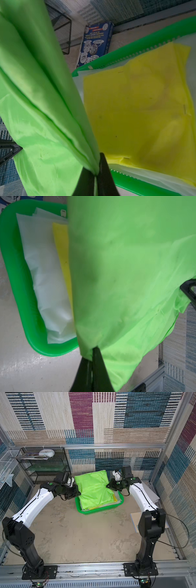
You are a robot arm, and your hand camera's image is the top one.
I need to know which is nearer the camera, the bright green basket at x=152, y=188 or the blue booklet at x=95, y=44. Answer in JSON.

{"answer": "bright green basket"}

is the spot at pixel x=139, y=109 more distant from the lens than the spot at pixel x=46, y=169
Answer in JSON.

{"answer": true}

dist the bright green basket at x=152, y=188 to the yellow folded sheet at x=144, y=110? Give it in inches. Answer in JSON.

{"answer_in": 4.6}

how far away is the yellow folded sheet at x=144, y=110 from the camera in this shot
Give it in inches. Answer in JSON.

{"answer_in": 7.4}

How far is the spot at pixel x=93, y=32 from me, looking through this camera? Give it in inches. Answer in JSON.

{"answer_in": 16.2}

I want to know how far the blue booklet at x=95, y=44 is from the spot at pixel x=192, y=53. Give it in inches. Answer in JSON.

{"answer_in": 12.0}

